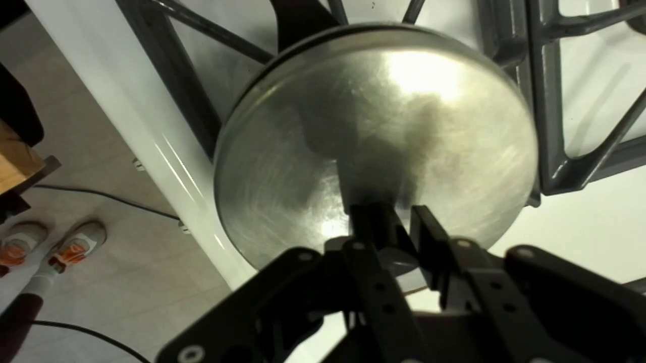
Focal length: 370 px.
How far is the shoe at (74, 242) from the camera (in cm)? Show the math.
Actual size ≈ 11.4 cm
Edges: (68, 233), (85, 258)
Size in the image = sqrt((85 - 68)^2 + (258 - 233)^2) = 30 px
Depth = focal length * actual size / size in the image = 370 * 11.4 / 30 = 140.6 cm
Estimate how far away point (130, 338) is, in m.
1.705
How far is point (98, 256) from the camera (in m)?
1.475
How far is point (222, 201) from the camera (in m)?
0.163
